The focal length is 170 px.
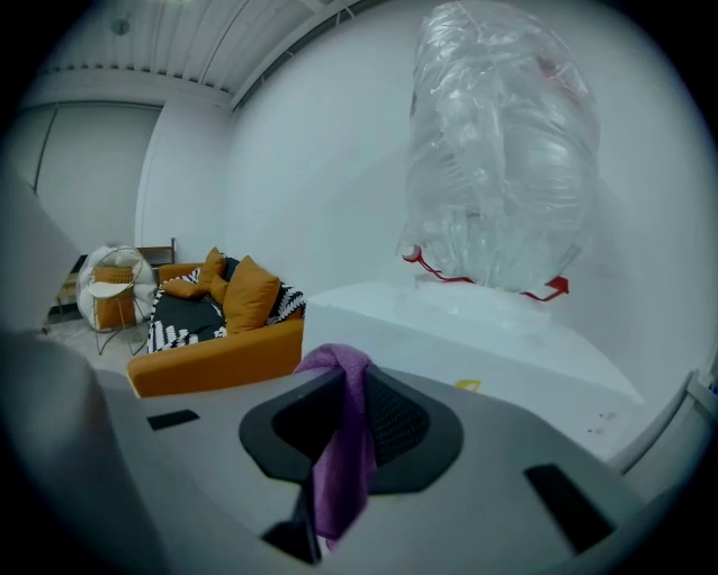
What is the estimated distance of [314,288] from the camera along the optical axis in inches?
28.11

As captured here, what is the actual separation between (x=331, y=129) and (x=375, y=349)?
90.5 centimetres

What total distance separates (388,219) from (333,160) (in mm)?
395

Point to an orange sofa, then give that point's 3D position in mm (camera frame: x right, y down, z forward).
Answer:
(224, 361), at (-431, 240, 435)

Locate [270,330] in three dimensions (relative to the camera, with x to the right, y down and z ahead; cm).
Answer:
(-34.3, 16.7, 60.5)

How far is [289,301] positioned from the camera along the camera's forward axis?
72.1 cm

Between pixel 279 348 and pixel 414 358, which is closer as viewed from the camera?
pixel 414 358

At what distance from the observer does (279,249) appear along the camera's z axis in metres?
0.861

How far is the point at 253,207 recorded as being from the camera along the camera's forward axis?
3.413ft

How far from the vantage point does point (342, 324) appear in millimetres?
130

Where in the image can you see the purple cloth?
(340,449)

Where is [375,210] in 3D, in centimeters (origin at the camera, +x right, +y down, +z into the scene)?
(5.3, -24.7, 51.5)

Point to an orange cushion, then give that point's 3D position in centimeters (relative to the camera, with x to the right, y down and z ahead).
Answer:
[253, 294], at (-42.5, 2.8, 62.1)

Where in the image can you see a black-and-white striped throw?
(185,320)

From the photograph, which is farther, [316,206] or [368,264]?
[316,206]

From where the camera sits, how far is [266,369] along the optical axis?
54.8cm

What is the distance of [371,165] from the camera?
50.3 cm

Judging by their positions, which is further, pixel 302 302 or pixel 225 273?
pixel 225 273

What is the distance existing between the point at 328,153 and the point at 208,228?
7.172 ft

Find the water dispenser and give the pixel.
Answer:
(472, 337)

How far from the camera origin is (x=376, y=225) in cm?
51.8

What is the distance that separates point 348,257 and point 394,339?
1.681 feet
